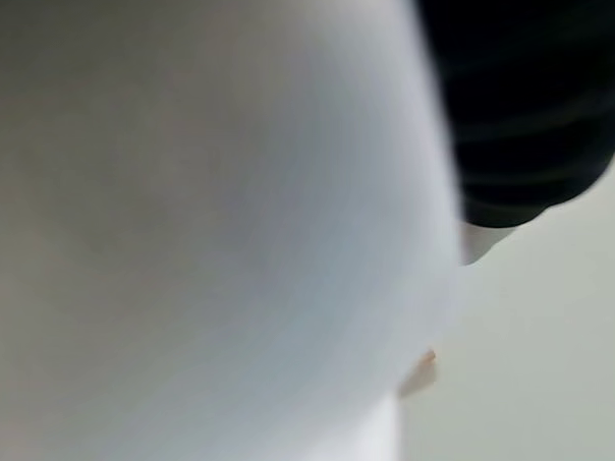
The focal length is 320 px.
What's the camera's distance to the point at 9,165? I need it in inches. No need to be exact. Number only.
3
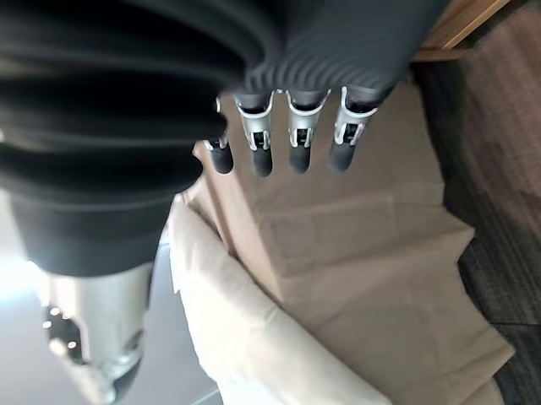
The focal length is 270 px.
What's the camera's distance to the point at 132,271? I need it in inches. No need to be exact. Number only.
3
